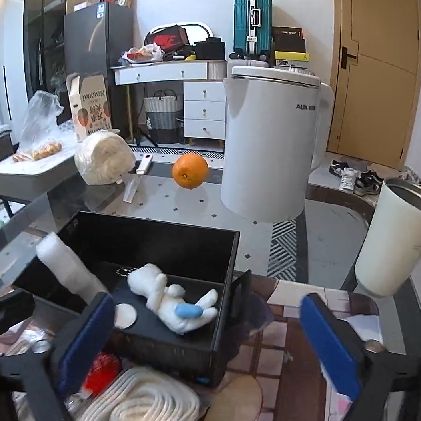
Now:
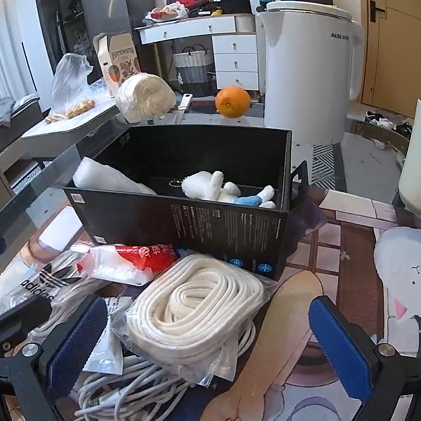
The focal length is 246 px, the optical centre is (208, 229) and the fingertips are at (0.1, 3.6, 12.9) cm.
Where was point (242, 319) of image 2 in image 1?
out of view
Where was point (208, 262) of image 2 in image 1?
[147, 377]
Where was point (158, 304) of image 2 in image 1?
[101, 420]
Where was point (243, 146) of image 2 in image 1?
[190, 244]
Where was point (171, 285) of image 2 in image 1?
[111, 404]
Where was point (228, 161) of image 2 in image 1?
[177, 256]
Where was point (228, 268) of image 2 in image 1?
[166, 382]
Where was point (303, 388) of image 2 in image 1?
out of view
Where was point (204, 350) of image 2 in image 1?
out of view
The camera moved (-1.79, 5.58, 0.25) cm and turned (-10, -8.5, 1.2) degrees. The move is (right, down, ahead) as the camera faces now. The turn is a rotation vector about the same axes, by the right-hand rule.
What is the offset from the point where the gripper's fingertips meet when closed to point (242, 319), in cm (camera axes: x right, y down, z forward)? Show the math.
In image 1: out of view, so can't triangulate
Estimated depth ≈ 13.1 cm
Right of the camera ≈ 1.9 cm
Down from the camera ≈ 5.0 cm
Offset = (right, down, depth) - fingertips = (1.9, 5.0, 13.1) - (0.1, 3.6, 12.9) = (1.8, 1.4, 0.2) cm
Would the fingertips close on that exact spot? maybe
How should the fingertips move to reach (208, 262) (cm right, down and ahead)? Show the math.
In image 1: (147, 377)
Lens distortion: too large to triangulate
Estimated depth ≈ 16.3 cm
Right of the camera = (x - centre x) × depth / focal length = (208 - 208) × 16.3 / 246 = 0.0 cm
Down from the camera = (y - centre y) × depth / focal length = (262 - 229) × 16.3 / 246 = 2.2 cm
Offset = (right, down, depth) - fingertips = (0.0, 2.2, 16.3) - (0.1, 3.6, 12.9) = (-0.1, -1.4, 3.4) cm
Would the fingertips close on that exact spot? no
